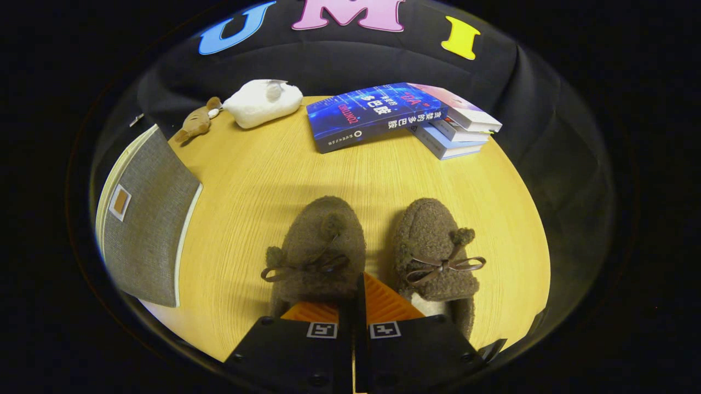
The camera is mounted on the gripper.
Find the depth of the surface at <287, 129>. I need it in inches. 13.7
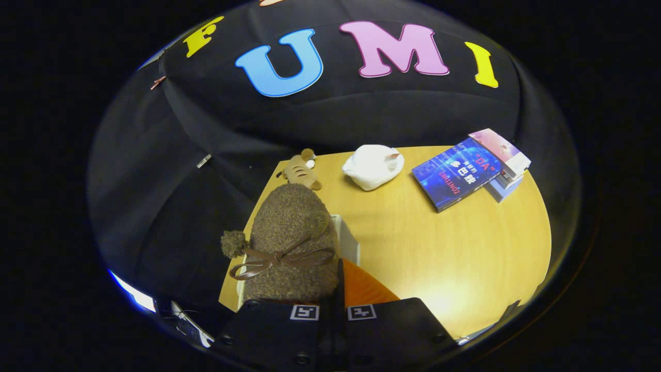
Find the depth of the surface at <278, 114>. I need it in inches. 25.4
